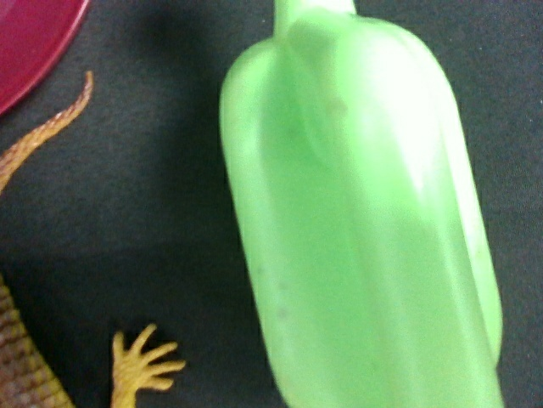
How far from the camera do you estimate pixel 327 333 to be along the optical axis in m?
0.117

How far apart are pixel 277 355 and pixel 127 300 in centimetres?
9.8

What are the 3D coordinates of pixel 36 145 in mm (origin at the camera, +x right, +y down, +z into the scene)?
(-92, -23, 203)

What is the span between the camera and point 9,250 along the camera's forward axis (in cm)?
20.4

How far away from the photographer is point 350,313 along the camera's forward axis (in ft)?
0.376

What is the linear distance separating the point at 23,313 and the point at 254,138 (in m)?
0.137

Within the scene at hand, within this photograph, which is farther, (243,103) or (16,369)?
(16,369)

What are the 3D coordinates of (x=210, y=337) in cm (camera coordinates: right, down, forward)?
(-2.4, 5.2, 20.3)

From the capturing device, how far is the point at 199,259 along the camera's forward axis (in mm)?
203

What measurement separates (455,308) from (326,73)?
0.046m

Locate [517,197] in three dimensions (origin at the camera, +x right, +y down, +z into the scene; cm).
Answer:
(9.4, -0.3, 20.1)

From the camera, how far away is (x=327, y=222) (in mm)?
116

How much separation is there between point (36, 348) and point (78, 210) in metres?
0.057

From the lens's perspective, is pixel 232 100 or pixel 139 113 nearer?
pixel 232 100

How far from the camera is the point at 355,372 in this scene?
0.115 metres

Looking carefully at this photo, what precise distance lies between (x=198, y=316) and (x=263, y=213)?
0.095m

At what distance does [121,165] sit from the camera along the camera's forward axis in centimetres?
20.4

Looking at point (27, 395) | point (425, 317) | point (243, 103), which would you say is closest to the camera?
point (425, 317)

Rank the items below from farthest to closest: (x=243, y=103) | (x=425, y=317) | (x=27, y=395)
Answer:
(x=27, y=395), (x=243, y=103), (x=425, y=317)

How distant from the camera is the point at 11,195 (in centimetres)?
20.4

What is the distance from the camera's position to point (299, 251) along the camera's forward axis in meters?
0.118

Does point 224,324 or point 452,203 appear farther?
point 224,324

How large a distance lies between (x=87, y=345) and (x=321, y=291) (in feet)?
0.412
